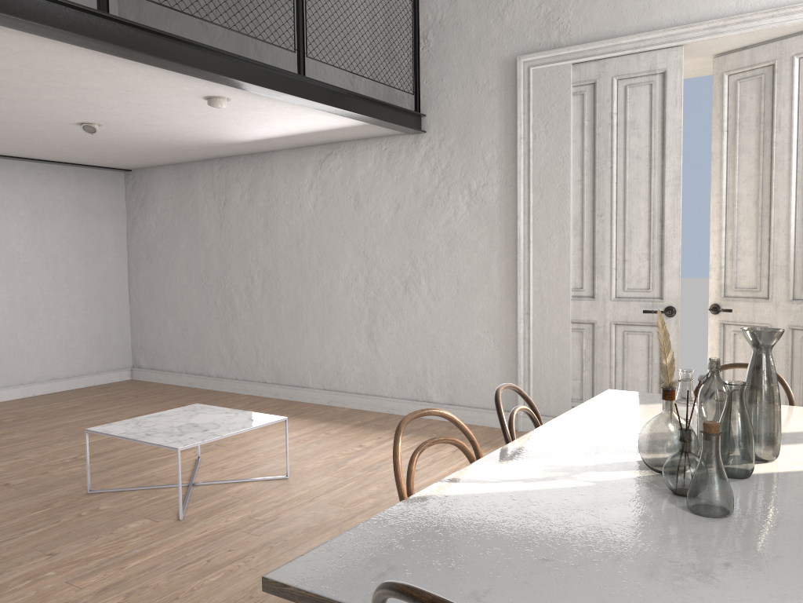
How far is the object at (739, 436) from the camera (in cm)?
189.1
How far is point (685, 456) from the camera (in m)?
1.69
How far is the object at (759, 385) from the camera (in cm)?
204.1
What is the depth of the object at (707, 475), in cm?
162.3
